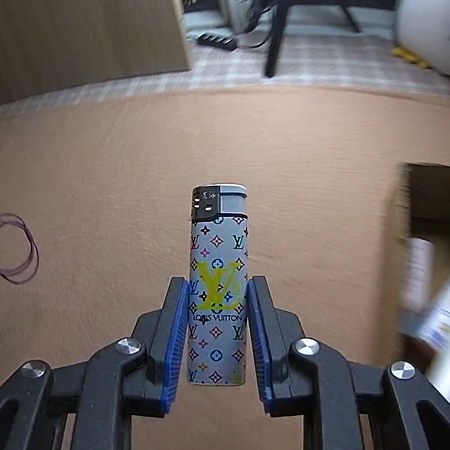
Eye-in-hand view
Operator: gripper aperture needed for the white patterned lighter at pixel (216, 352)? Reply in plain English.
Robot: I'd estimate 20 mm.
